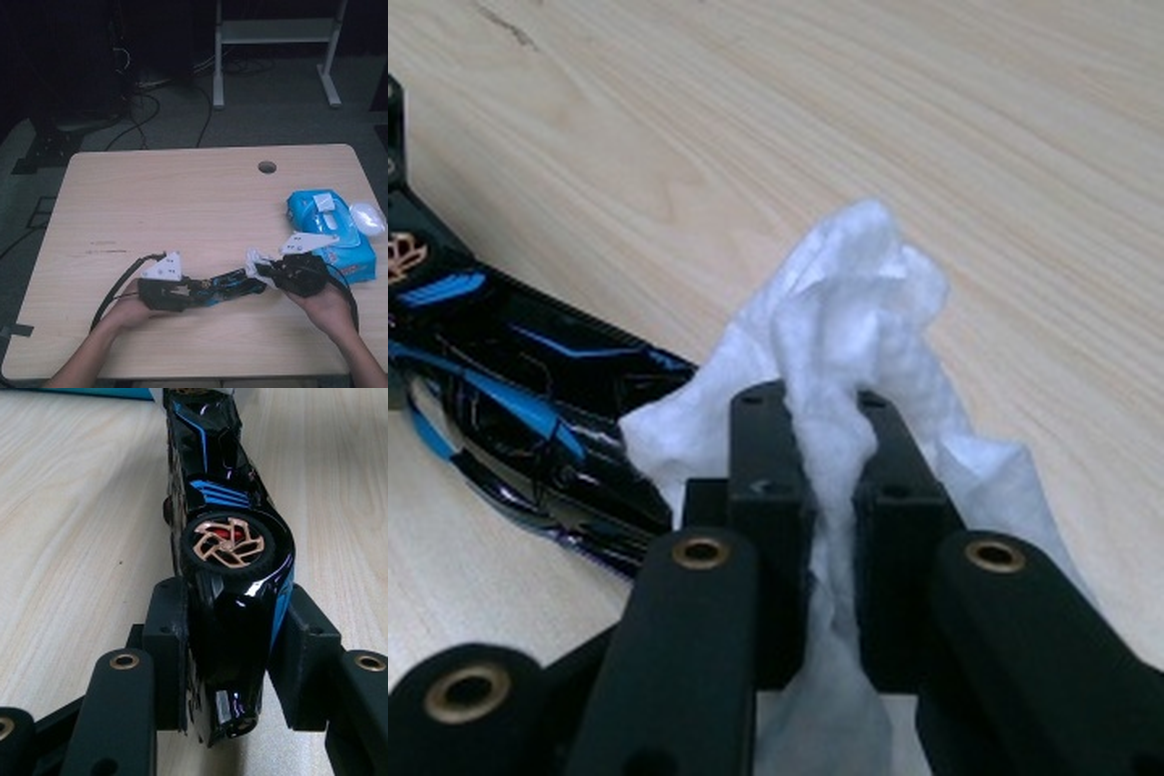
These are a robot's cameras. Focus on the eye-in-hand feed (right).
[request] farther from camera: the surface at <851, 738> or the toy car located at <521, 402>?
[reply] The toy car located at <521, 402>.
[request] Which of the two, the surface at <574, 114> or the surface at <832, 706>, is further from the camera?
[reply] The surface at <574, 114>.
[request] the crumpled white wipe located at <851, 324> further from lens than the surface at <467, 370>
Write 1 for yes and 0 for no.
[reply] 0
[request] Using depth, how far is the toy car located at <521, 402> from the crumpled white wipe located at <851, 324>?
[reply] Around 3.0 inches.
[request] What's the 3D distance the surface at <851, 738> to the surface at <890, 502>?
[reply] Around 1.1 inches.
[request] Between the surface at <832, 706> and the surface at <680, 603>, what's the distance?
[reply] Around 1.2 inches.
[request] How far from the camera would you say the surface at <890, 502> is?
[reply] Around 2.9 inches.
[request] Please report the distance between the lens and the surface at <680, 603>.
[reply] Around 2.4 inches.
